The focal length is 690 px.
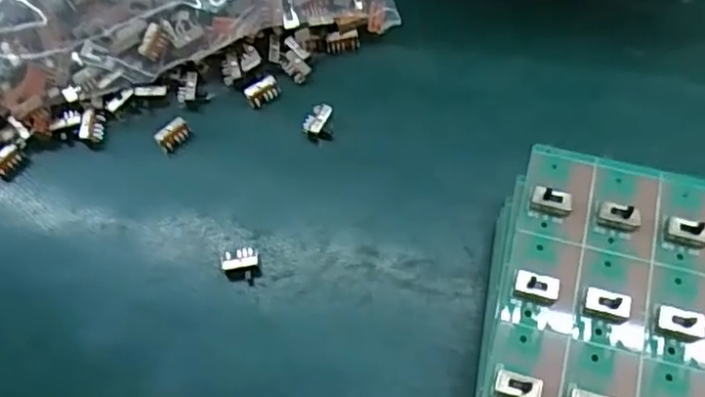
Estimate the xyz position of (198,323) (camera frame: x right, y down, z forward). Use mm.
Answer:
(-56, 45, 249)

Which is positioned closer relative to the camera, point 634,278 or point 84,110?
point 634,278

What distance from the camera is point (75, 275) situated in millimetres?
260

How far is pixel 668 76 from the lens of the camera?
27.3 cm

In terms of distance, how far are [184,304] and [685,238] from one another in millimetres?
171

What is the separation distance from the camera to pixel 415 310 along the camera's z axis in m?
0.246

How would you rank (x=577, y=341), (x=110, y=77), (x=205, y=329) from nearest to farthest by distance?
1. (x=577, y=341)
2. (x=205, y=329)
3. (x=110, y=77)

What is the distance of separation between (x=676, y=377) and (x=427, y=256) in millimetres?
90

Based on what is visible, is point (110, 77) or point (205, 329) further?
point (110, 77)

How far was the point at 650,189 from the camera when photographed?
0.225 m

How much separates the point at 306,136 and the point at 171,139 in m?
0.053

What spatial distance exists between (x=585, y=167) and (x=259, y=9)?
0.141 metres

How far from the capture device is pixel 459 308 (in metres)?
0.245

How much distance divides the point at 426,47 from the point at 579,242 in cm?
11.2

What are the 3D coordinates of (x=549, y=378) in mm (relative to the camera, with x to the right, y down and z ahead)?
(58, 53, 201)

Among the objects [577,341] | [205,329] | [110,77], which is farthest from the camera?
[110,77]

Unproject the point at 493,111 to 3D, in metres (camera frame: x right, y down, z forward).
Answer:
(0.056, -0.034, 0.272)

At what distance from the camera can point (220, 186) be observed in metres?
0.268

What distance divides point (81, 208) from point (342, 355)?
0.386ft

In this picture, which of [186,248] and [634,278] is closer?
[634,278]

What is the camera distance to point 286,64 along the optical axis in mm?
282

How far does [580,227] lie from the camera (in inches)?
8.64

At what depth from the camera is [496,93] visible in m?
0.275
